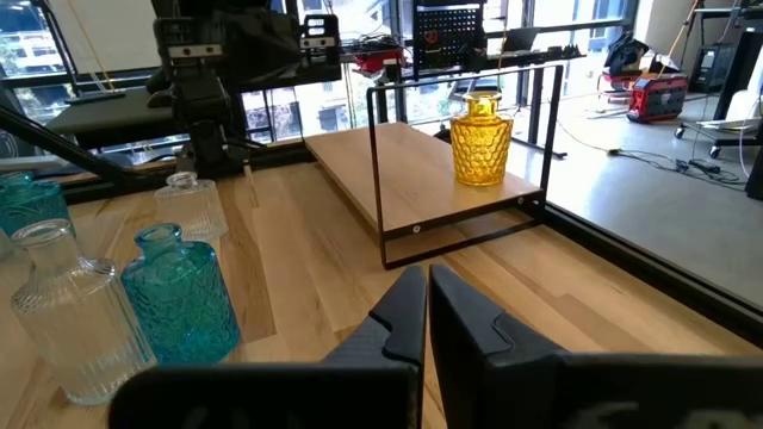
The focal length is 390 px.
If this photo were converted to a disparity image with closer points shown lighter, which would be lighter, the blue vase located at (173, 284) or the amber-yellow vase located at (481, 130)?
The blue vase.
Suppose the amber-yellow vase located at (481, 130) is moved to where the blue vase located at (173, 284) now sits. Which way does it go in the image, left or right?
Left.
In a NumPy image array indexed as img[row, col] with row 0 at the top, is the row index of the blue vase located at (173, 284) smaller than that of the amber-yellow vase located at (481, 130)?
No.
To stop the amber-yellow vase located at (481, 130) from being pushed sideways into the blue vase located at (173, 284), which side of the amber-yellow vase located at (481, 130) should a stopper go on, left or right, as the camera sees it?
Left.
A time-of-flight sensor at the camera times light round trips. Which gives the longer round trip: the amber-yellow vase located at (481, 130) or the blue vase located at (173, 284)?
The amber-yellow vase.
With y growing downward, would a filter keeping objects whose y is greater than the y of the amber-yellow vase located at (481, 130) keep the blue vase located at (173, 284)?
Yes.
